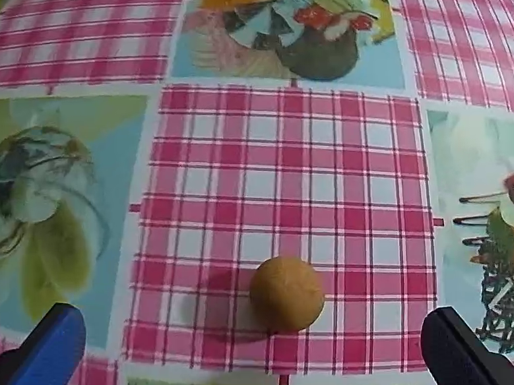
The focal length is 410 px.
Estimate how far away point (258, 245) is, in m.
0.157
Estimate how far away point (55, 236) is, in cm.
15.9
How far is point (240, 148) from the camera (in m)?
0.173
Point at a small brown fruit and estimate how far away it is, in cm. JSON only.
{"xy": [286, 293], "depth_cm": 12.8}
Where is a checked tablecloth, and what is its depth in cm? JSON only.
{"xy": [283, 159], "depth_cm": 17.1}
